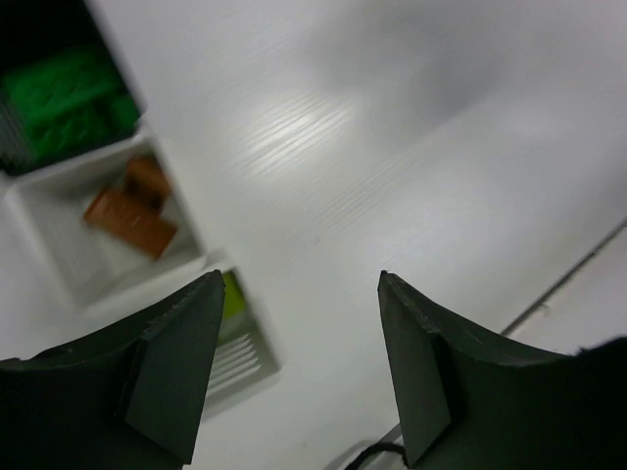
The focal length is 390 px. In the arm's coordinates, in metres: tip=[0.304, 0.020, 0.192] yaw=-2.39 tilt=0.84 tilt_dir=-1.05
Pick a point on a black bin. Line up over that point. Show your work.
Black bin: pixel (39, 20)
Going straight down, the gripper lands at: (254, 244)
Error right in the image ≈ -0.123 m
Error up in the image ≈ 0.136 m
Image right, in the arm's axes = (cos(yaw), sin(yaw)) = (cos(-2.39), sin(-2.39)) = (-0.731, -0.683)
Image up, in the arm's axes = (-sin(yaw), cos(yaw)) = (0.683, -0.731)
Move = error right × image right + error up × image up = -0.123 × (-0.731, -0.683) + 0.136 × (0.683, -0.731) = (0.183, -0.015) m
Target = tip + move = (0.304, 0.020) + (0.183, -0.015) = (0.487, 0.005) m
Distance to move = √(0.183² + (-0.015)²) = 0.184 m
Lined up to begin with (within 0.02 m)? 0.184 ≥ 0.02, so no
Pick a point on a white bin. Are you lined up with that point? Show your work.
White bin: pixel (69, 265)
Going straight down, the gripper lands at: (254, 244)
Error right in the image ≈ -0.117 m
Error up in the image ≈ -0.002 m
Image right, in the arm's axes = (cos(yaw), sin(yaw)) = (cos(-2.39), sin(-2.39)) = (-0.731, -0.683)
Image up, in the arm's axes = (-sin(yaw), cos(yaw)) = (0.683, -0.731)
Move = error right × image right + error up × image up = -0.117 × (-0.731, -0.683) + (-0.002) × (0.683, -0.731) = (0.084, 0.081) m
Target = tip + move = (0.304, 0.020) + (0.084, 0.081) = (0.388, 0.101) m
Distance to move = √(0.084² + 0.081²) = 0.117 m
Lined up (within 0.02 m)? 0.117 ≥ 0.02, so no
